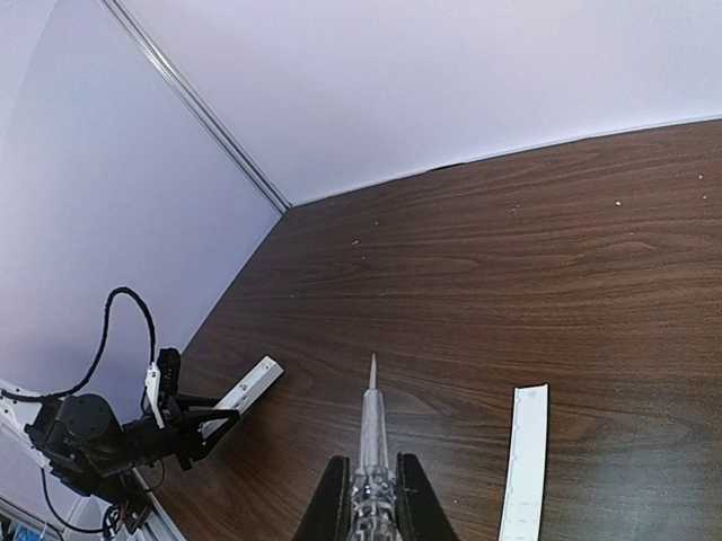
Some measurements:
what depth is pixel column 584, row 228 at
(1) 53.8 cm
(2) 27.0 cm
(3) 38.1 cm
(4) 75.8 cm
(3)
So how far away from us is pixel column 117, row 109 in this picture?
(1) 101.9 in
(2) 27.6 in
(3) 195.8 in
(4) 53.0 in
(2)
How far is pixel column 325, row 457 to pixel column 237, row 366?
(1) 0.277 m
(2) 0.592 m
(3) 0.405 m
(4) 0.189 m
(1)
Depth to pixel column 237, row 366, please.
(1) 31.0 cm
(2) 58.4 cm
(2)
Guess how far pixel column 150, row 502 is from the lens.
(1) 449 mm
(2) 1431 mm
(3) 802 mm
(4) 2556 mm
(1)
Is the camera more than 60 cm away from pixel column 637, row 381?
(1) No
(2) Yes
(1)
